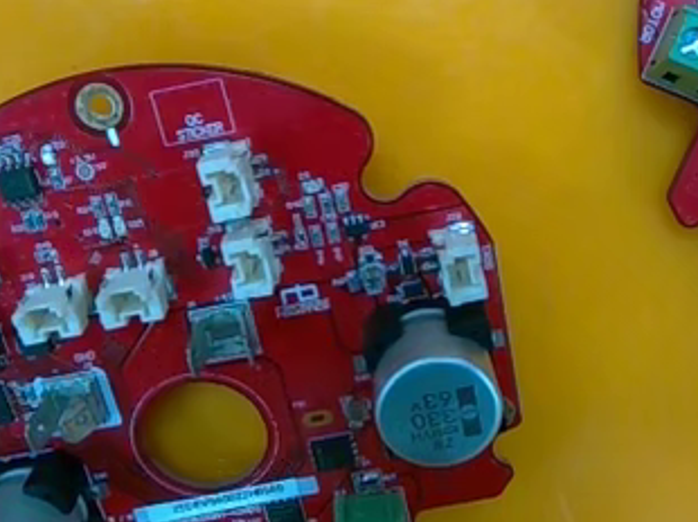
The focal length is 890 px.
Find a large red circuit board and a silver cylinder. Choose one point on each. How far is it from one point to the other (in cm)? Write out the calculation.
Large red circuit board: at (307, 365), depth ≈ 12.5 cm
Silver cylinder: at (431, 394), depth ≈ 10.9 cm
Gap across the image ≈ 1.7 cm
Depth gap = 12.5 - 10.9 = 1.6 cm
Total distance = √(gap across the image² + depth gap²) = √(1.7² + 1.6²) = 2.3 cm
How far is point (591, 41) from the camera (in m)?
0.12
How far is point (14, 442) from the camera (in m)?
0.13
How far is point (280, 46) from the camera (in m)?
0.12
